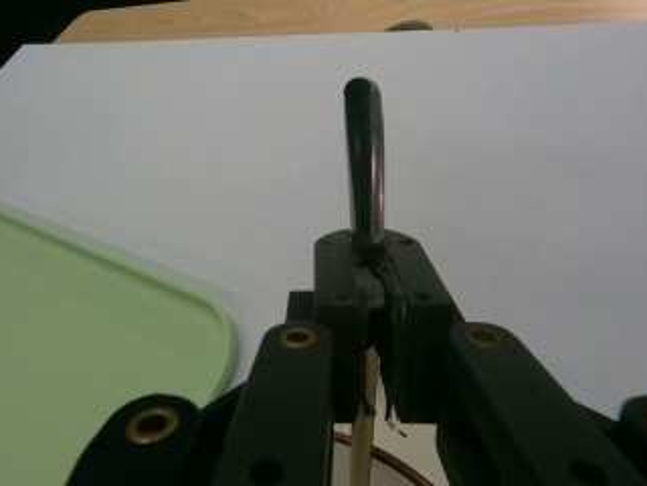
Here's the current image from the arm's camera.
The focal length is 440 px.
Prompt: Who's farther from the camera here, the spot at pixel (106, 79) or the spot at pixel (611, 144)?
Response: the spot at pixel (106, 79)

Prompt: I'd like the distance from the camera to the spot at pixel (273, 385).
Response: 0.060 m

Prompt: What's the distance from my viewpoint to the spot at pixel (91, 49)?
Response: 0.497 m

Prompt: In this picture, how far from the camera is the spot at pixel (397, 154)?
Response: 0.253 m

Prompt: Could you work out the distance between the spot at pixel (106, 79) and the spot at pixel (643, 339)?
Response: 0.486 m

Prompt: depth from camera for the spot at pixel (609, 179)
Response: 0.201 m

Prompt: How far off is the spot at pixel (643, 339) from whoever took this picture?
Response: 0.165 m

Prompt: What's the spatial distance between the spot at pixel (609, 179) and the spot at pixel (611, 144)?
Response: 0.021 m

